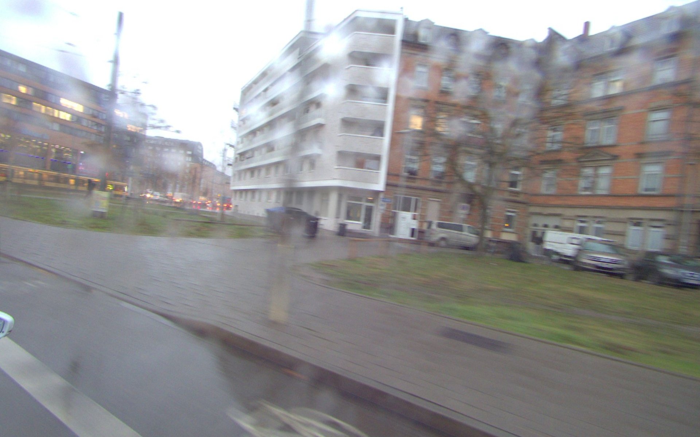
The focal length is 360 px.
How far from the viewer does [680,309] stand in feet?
30.2

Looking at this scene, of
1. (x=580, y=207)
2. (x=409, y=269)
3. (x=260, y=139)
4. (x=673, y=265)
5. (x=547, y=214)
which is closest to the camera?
(x=409, y=269)

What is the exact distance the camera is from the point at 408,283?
346 inches

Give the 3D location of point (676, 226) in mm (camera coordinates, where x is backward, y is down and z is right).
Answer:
(-23502, -95, 21193)

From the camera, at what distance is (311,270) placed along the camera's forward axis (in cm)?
886

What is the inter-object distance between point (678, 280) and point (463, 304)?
445 inches

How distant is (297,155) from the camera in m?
37.7

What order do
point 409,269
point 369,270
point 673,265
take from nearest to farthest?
point 369,270, point 409,269, point 673,265

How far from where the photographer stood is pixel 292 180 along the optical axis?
1575 inches

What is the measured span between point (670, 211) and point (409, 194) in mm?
17799

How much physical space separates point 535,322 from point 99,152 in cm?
1486

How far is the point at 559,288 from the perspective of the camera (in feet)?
34.6

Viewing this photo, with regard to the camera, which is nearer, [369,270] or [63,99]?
[369,270]

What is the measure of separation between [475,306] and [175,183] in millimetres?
48984

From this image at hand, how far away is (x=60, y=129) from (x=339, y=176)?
64.6ft

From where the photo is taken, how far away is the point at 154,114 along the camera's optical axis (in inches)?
559

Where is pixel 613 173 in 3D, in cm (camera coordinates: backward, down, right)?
(-2683, -396, 1954)

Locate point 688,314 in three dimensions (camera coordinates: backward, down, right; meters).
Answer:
(-8.68, 1.99, 8.14)

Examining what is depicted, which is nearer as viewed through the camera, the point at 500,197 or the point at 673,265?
the point at 673,265

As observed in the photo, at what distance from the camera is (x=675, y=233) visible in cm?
2347

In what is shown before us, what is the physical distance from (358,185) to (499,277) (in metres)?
20.2

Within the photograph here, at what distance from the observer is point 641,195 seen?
25168 mm

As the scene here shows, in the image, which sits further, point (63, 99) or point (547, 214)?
point (547, 214)
